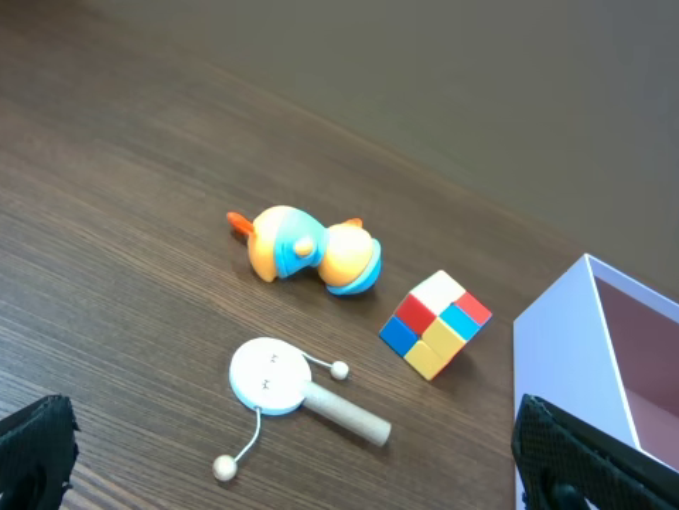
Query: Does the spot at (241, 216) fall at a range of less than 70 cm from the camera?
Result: yes
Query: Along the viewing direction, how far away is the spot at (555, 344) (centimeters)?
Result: I'd estimate 35.5 cm.
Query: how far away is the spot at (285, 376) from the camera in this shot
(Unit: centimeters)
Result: The spot at (285, 376) sits about 27.9 cm away.
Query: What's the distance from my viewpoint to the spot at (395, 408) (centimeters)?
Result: The spot at (395, 408) sits about 31.1 cm away.
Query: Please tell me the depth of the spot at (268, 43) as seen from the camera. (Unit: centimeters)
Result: That's 57.3 cm.
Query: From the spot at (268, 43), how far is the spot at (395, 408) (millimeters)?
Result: Best guess: 471 mm.
